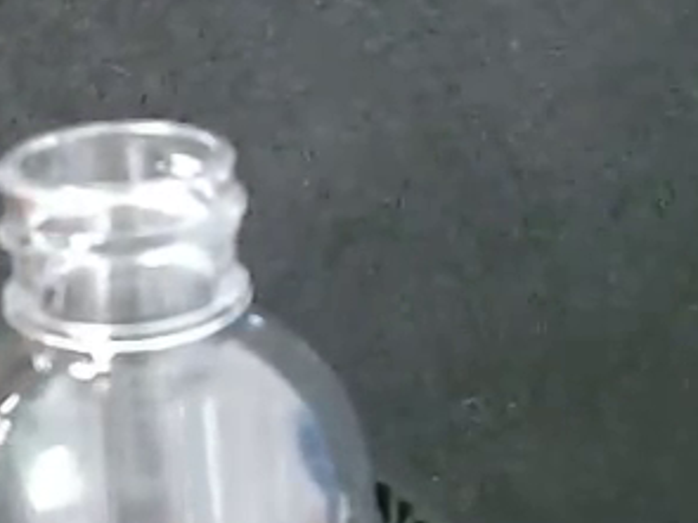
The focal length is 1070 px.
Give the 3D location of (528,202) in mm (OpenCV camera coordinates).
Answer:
(31, -10, 196)

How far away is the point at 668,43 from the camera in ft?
0.684

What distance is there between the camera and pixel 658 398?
0.617 feet

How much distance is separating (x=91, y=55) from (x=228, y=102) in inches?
1.06

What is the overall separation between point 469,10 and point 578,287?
0.055 metres

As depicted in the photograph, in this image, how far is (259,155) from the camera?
19.5 centimetres

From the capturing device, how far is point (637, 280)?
194 millimetres

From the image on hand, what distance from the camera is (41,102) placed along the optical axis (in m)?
0.194

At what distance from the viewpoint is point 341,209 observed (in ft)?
0.633

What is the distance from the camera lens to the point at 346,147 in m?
0.197

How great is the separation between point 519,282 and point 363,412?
3.6 cm

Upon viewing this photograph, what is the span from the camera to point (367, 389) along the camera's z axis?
0.183m

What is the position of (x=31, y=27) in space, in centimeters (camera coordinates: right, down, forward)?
(-5.9, -4.4, 19.8)
